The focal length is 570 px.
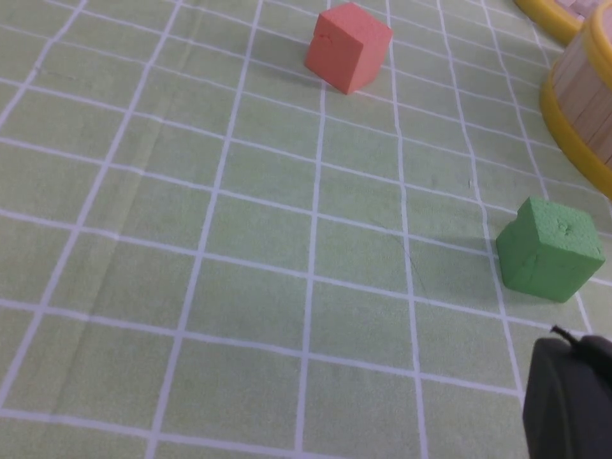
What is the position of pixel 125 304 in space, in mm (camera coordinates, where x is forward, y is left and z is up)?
(219, 66, -28)

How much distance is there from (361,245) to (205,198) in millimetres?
75

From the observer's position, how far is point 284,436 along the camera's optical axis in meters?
0.20

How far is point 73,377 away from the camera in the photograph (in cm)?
19.6

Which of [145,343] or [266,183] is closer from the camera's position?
[145,343]

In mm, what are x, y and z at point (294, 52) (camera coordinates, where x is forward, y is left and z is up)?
(367, 7, 112)

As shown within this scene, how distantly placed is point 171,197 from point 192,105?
0.223ft

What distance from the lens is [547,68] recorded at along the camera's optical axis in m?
0.46

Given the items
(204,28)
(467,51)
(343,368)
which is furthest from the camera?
(467,51)

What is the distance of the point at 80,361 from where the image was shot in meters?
0.20

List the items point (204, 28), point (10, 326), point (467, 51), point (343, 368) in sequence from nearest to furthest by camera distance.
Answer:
point (10, 326)
point (343, 368)
point (204, 28)
point (467, 51)

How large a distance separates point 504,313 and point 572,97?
19.1 cm

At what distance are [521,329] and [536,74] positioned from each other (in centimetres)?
26.5

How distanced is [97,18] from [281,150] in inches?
5.20

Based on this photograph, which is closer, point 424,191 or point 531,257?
point 531,257

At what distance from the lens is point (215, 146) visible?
28.9 centimetres

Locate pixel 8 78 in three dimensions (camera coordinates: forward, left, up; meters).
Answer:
(0.283, 0.139, 0.071)

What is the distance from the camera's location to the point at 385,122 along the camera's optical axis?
0.35 metres

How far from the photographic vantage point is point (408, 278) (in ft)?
0.87

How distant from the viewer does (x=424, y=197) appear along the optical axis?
0.31 m

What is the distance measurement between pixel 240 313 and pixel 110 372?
51mm

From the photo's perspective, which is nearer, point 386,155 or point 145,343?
point 145,343

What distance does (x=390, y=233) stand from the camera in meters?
0.28
